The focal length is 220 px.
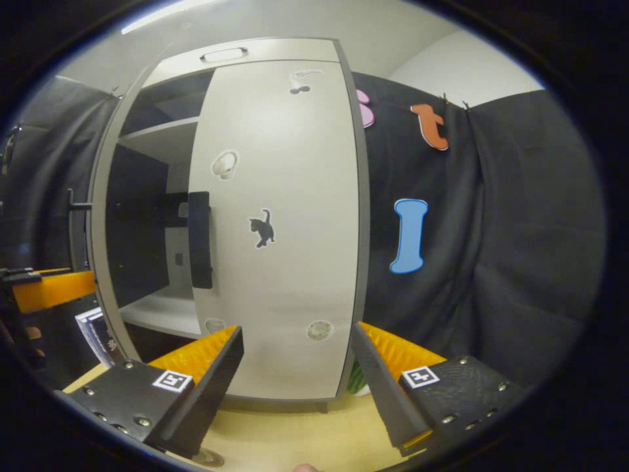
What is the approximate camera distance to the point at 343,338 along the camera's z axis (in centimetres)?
29.7

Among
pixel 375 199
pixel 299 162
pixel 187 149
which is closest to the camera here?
pixel 299 162

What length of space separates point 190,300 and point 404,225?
70.2cm

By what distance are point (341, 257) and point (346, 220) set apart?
0.06 metres

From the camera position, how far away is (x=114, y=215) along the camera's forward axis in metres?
0.30

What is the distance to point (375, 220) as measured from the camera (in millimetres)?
673

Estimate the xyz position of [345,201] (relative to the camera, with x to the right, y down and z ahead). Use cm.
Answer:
(4.3, -5.3, 28.2)

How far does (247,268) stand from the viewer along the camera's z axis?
27.6 cm

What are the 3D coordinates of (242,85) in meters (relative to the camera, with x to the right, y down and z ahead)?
(-0.115, -0.299, 0.257)

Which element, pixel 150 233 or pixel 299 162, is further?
pixel 150 233

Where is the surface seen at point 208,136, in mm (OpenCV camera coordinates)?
(-159, -176, 259)

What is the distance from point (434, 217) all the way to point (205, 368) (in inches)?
31.48

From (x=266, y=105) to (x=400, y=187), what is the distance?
543 millimetres

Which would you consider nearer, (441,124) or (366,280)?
(366,280)

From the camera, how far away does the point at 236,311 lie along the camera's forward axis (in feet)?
0.91

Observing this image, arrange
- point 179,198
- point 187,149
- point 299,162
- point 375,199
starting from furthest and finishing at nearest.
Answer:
point 375,199 → point 179,198 → point 187,149 → point 299,162

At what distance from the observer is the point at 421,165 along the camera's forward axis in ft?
2.16

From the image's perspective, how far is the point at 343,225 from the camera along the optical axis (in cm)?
28.4

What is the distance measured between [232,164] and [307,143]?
11.1 centimetres

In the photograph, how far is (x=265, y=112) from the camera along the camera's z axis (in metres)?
0.27

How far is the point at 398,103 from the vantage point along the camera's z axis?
623 millimetres

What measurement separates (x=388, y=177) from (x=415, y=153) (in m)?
0.17
